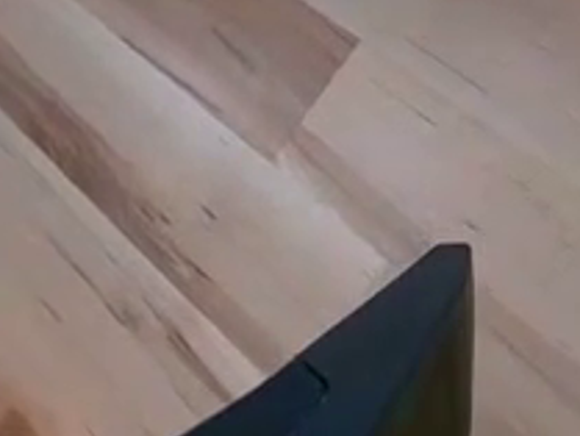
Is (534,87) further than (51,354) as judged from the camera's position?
No

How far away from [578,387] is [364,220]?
74 mm

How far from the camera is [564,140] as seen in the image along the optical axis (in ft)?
0.729

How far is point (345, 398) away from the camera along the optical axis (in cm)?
7.0

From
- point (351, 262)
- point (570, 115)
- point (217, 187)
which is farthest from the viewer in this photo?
point (217, 187)

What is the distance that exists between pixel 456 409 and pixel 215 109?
0.207 metres

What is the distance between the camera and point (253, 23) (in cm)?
28.8

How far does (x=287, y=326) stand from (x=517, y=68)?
0.306ft

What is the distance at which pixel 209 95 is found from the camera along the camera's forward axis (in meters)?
0.291

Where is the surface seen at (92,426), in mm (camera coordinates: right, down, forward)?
(-52, 58, 282)

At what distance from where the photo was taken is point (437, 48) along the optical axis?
9.82 inches

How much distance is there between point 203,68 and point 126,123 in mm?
32

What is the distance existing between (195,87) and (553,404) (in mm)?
150

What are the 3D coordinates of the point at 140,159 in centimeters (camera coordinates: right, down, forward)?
(-4.4, -1.9, 29.9)

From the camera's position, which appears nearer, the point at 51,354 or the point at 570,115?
the point at 570,115

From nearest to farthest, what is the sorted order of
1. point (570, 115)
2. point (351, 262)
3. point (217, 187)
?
point (570, 115) → point (351, 262) → point (217, 187)

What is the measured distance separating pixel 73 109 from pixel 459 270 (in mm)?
244

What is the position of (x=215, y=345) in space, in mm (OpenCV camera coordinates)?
(-19, 35, 266)

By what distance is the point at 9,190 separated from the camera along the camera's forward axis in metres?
0.326

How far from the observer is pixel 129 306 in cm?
28.6

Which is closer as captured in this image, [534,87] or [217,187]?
[534,87]

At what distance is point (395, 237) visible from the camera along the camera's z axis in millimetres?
243

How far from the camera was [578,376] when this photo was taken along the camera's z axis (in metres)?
0.207
